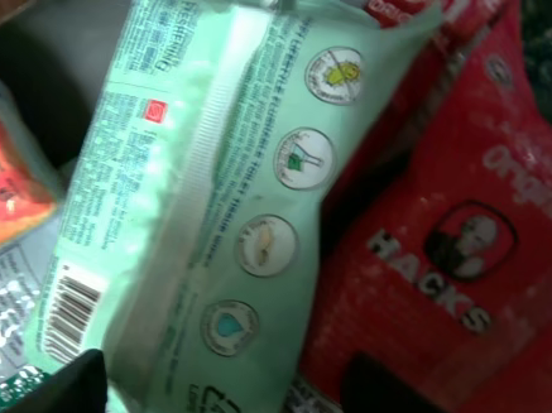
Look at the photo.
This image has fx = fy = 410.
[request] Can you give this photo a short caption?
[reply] Green wipes pack beside red Hacks bag
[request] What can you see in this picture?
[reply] A mint-green pack of wipes with a barcode and round icons lies next to red bags, one of them marked HACKS, with part of an orange-red packet at the left edge.
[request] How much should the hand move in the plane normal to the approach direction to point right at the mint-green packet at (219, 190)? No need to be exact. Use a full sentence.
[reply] Centering the claw on the mint-green packet at (219, 190) means moving it 0 cm to the right and 4 cm up.
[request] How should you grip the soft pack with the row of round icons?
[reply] Gently, without squeezing hard
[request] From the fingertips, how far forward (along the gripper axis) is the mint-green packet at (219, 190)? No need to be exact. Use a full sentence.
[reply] Counting only the direction the gripper points, the mint-green packet at (219, 190) is ahead of the jaw tips by 1 cm.
